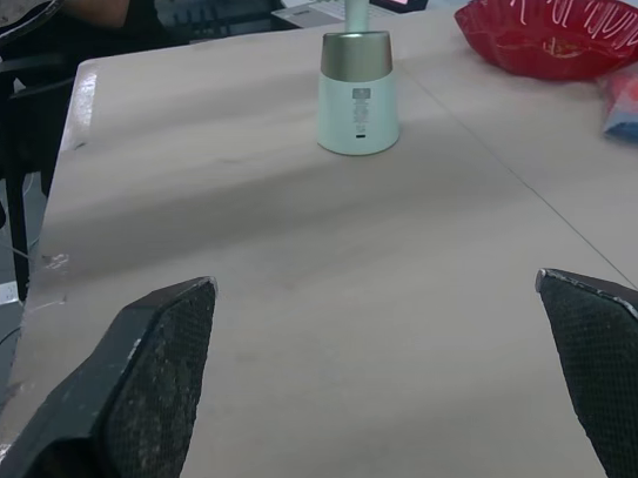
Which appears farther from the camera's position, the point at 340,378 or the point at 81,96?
the point at 81,96

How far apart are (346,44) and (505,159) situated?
0.175 meters

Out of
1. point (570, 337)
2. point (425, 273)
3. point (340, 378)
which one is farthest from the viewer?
point (425, 273)

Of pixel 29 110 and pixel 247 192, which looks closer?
pixel 247 192

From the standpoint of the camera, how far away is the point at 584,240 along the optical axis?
12.75 inches

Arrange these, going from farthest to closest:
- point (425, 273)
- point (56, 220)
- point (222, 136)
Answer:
point (222, 136) → point (56, 220) → point (425, 273)

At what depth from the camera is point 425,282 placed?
30.4cm

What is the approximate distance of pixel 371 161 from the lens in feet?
1.372

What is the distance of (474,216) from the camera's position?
13.81 inches

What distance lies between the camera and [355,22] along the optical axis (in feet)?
1.224

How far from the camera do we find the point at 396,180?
1.292 ft

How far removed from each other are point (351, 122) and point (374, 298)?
0.587 ft

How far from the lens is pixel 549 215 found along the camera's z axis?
0.347m

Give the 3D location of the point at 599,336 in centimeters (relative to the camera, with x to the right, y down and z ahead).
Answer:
(4.9, 1.7, 7.6)

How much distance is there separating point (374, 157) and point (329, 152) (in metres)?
0.044

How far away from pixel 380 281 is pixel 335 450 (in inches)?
4.60

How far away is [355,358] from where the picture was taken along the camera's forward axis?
26.5 centimetres

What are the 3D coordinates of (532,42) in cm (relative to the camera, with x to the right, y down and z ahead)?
(28.6, -26.3, 59.8)

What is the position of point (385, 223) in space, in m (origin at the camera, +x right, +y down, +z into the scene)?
(0.052, -0.012, 0.352)

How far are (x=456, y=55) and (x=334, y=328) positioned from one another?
0.455 metres

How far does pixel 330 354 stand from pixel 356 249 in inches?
3.53

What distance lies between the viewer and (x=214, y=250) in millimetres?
342

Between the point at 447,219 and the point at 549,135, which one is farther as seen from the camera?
the point at 549,135
